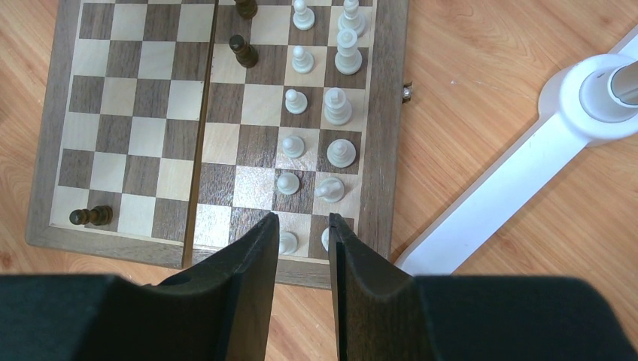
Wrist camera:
Input: pointing line of jaws within 50 mm of the board at <165, 133>
Output: no
Input: how far ahead along the gripper direction is the dark pawn at <247, 56>
I need it in mm.
Output: roughly 135 mm
Input: right of the claw: the dark pawn at <247, 56>?
Output: no
Input: Tell me whether the white pole stand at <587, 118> is left or right of the end effector.
Output: right
Input: How far forward must the end effector still travel before its fingertips draw even with the board at <165, 133>? I need it in mm.
Output: roughly 106 mm
